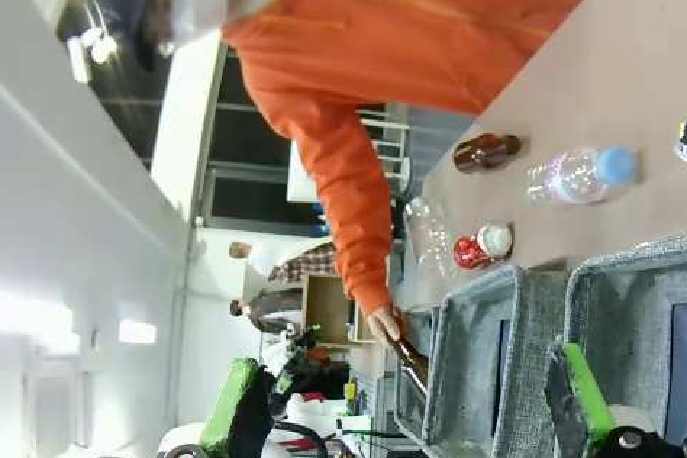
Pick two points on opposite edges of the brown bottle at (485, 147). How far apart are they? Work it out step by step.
True size ≈ 5.2 cm
Edges: (483, 133), (490, 168)
Size in the image = √((490 − 483)² + (168 − 133)²) = 36 px
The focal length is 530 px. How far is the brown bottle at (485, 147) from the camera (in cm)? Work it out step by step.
Depth = focal length × true size / size in the image = 530 × 5.2 / 36 = 76.6 cm
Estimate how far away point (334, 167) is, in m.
0.919
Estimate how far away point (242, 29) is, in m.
0.775
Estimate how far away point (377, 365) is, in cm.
218.7
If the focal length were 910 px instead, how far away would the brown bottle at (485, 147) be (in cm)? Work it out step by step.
Depth = focal length × true size / size in the image = 910 × 5.2 / 36 = 131.4 cm
